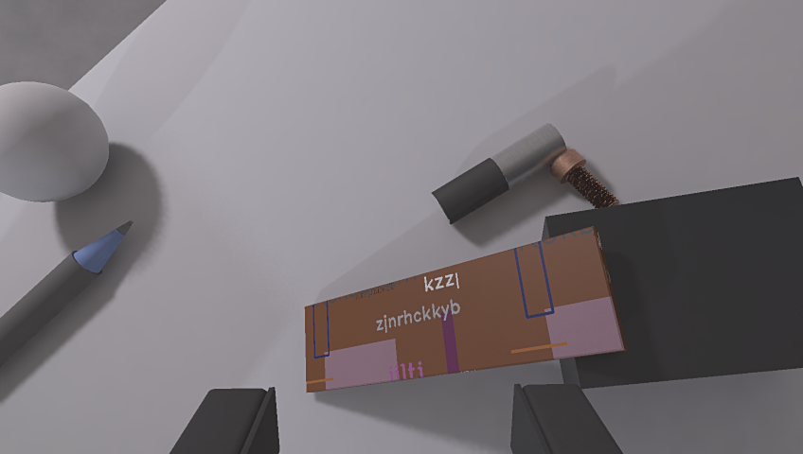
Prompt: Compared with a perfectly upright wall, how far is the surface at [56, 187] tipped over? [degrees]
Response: 3

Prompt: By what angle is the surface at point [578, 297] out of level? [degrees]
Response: 25

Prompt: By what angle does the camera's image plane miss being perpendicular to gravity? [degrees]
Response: 23

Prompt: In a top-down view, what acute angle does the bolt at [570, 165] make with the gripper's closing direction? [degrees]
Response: 55

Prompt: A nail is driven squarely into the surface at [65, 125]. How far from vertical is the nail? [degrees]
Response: 65

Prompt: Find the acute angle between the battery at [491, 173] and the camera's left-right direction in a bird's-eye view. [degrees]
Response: 29

